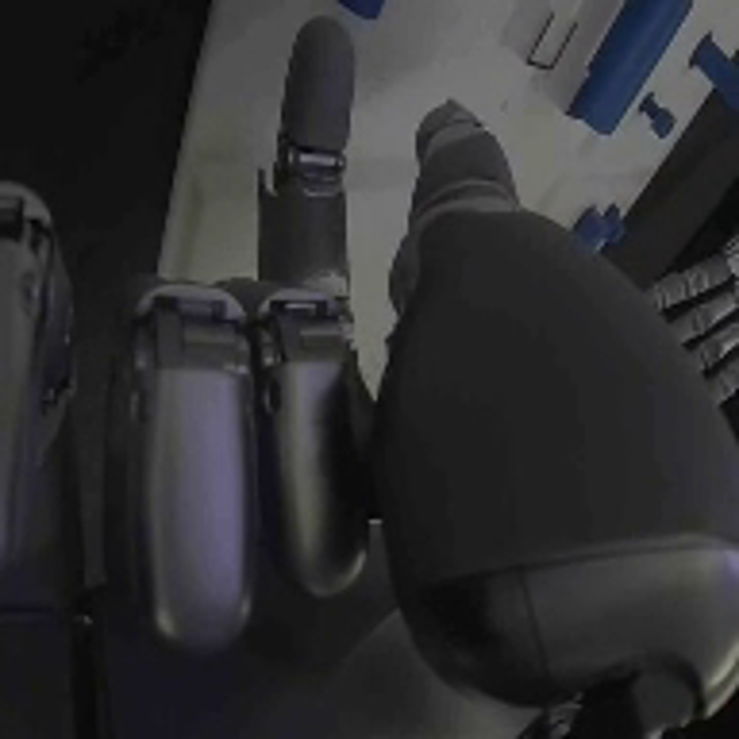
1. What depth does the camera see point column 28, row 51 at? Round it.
4 in
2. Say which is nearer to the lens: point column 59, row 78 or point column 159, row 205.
point column 59, row 78
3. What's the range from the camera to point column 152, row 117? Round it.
5 in
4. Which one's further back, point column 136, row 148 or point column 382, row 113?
point column 382, row 113
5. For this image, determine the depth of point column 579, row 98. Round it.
8 in
